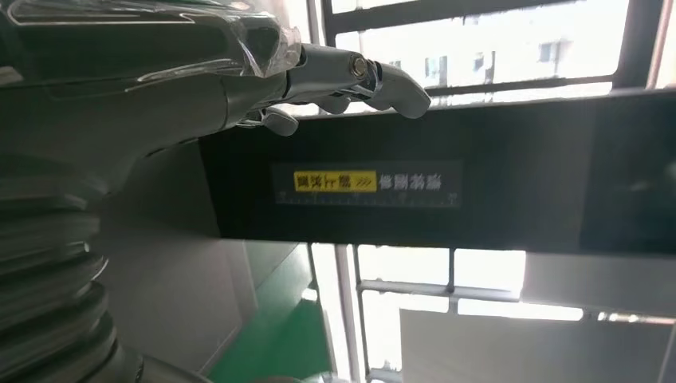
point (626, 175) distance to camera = 30 centimeters.
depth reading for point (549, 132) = 31 centimeters.
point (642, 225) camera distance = 31 centimeters.
